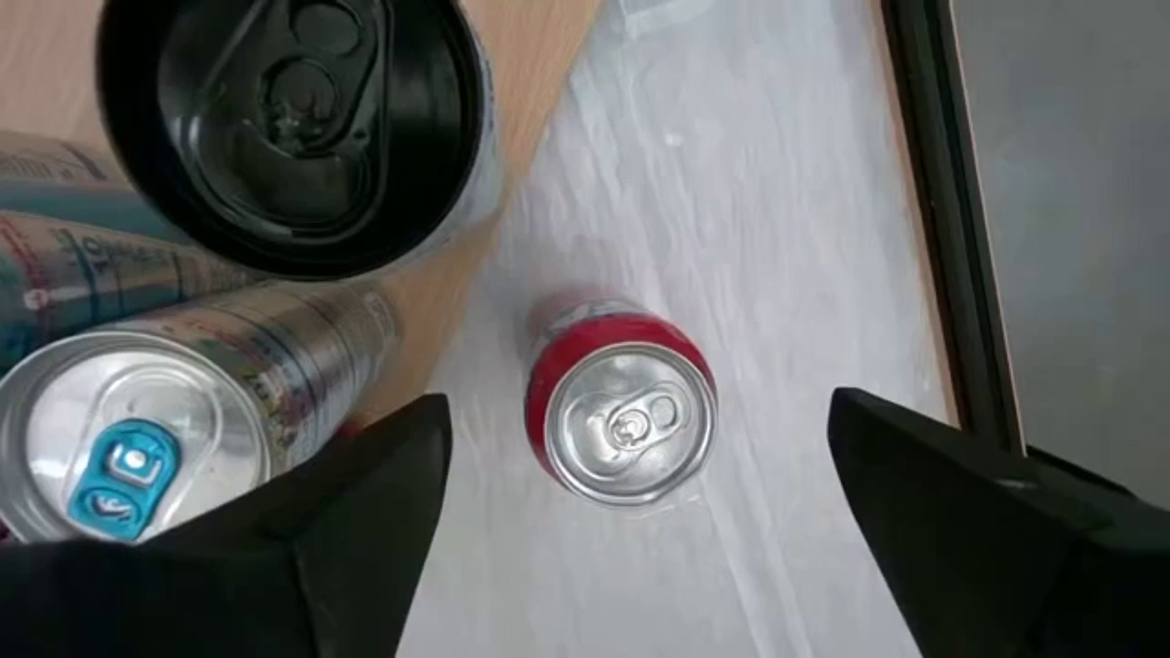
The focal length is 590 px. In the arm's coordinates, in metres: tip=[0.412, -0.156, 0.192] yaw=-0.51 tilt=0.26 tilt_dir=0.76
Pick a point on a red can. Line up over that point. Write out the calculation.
Red can: pixel (622, 424)
Where the gripper would land: (598, 361)
Offset right in the image ≈ 0.008 m
Offset up in the image ≈ -0.020 m
Image right, in the arm's axes = (cos(yaw), sin(yaw)) = (cos(-0.51), sin(-0.51)) = (0.873, -0.488)
Image up, in the arm's axes = (-sin(yaw), cos(yaw)) = (0.488, 0.873)
Move = offset right * image right + offset up * image up = 0.008 * (0.873, -0.488) + (-0.020) * (0.488, 0.873) = (-0.003, -0.021) m
New position = tip + move = (0.412, -0.156) + (-0.003, -0.021) = (0.409, -0.177) m
Length of the move = sqrt((-0.003)^2 + (-0.021)^2) = 0.021 m
Lined up already (within 0.02 m)? 0.021 >= 0.02, so no
